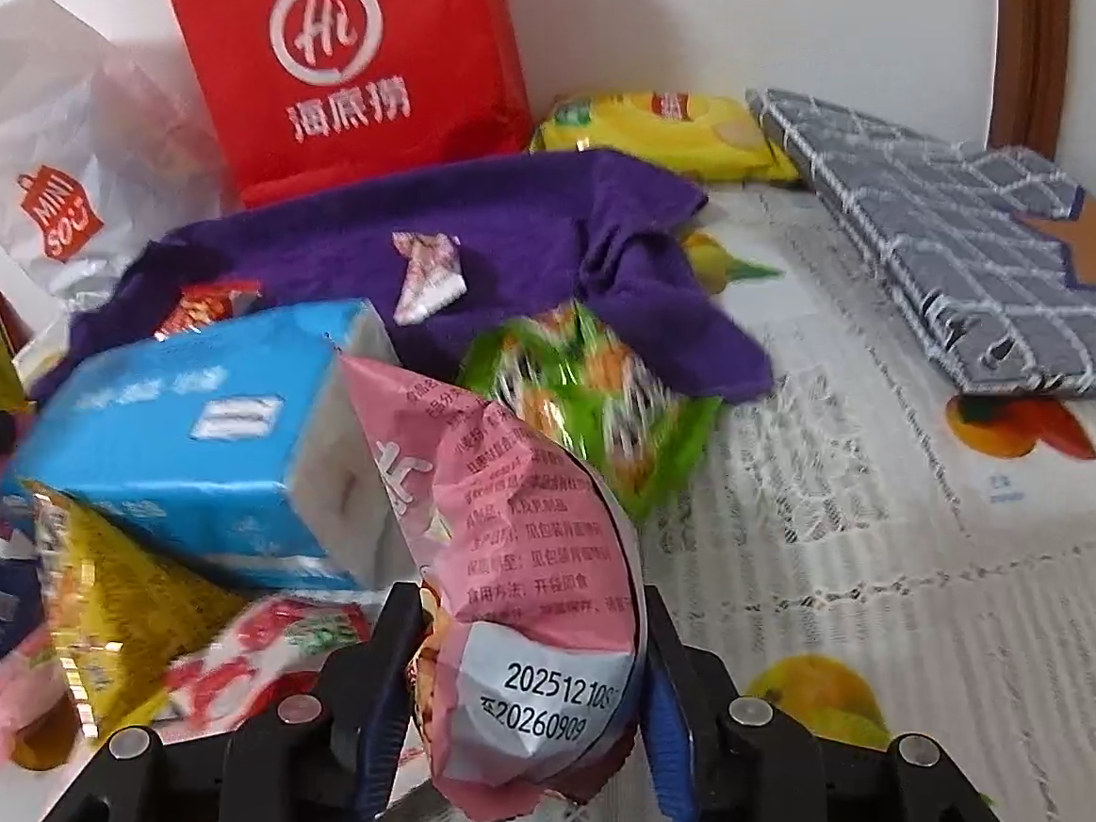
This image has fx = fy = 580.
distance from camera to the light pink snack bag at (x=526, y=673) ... 82 mm.
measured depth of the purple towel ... 315 mm.
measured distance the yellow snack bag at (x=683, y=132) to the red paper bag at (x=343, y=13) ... 244 mm.
